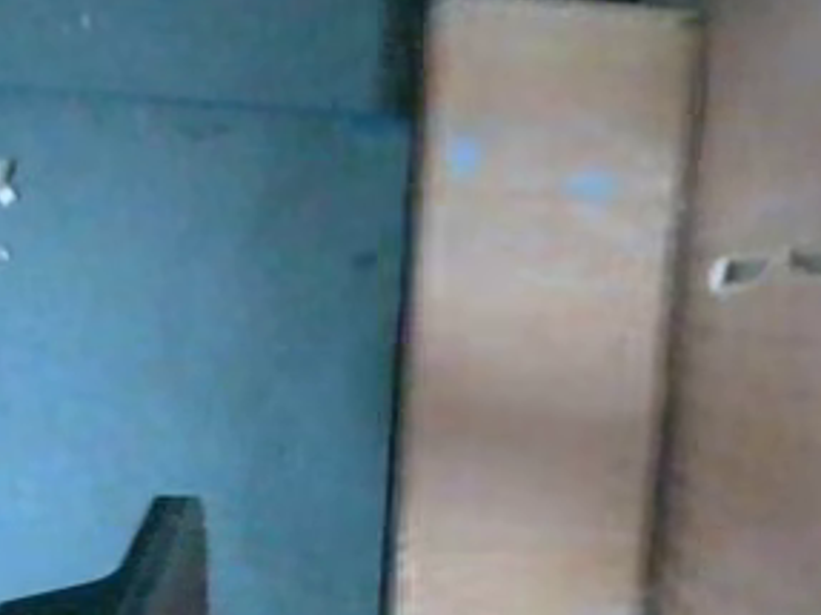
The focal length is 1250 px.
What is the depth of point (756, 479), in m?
0.215
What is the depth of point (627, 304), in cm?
24.9
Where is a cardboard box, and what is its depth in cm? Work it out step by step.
Pixel: (530, 453)
Endpoints: (400, 416), (665, 435)
Span in pixels = sqrt((665 - 400)^2 + (435 - 416)^2) = 266 px
Physical span ≈ 5.4 cm
Depth = focal length * physical span / span in pixels = 1250 * 5.4 / 266 = 25.4 cm
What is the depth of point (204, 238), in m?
0.288
